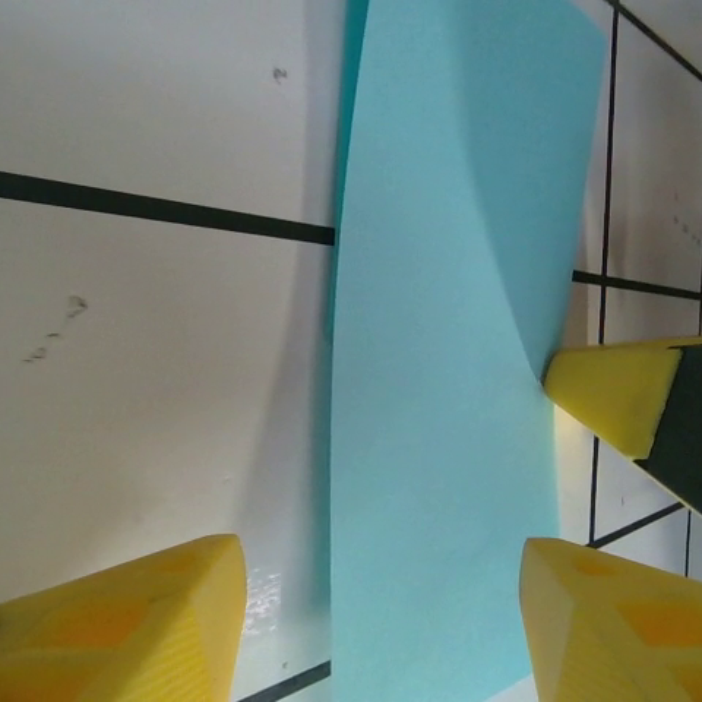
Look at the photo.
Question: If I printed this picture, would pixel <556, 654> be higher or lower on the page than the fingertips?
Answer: lower

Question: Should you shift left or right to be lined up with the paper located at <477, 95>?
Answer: right

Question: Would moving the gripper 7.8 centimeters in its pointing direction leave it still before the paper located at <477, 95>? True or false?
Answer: true

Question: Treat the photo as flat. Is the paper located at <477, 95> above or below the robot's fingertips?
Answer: above

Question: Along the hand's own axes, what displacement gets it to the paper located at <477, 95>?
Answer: right by 2.7 centimeters; up by 6.6 centimeters; forward by 10.4 centimeters

